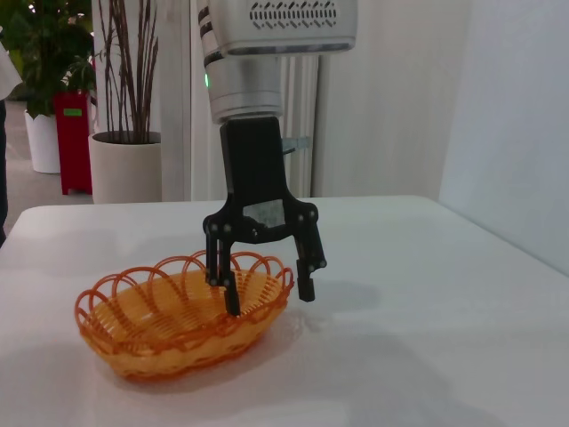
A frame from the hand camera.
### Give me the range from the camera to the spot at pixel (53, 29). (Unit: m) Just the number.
2.692

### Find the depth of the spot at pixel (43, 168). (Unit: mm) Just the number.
3057

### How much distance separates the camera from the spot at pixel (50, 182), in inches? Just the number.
117.8

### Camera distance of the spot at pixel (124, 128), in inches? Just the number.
88.9

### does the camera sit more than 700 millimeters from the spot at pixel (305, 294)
no

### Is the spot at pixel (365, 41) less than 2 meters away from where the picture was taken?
yes

